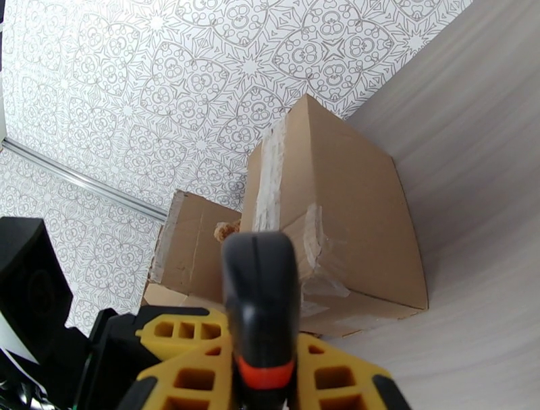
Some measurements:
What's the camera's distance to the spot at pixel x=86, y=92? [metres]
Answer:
It's roughly 0.546 metres from the lens.
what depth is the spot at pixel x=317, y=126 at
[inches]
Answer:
11.0 inches, roughly.
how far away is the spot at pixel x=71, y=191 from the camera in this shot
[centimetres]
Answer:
About 76.4 centimetres from the camera.
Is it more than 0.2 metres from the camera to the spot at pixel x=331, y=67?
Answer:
Yes.
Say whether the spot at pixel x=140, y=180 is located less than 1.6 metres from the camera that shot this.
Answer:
Yes.
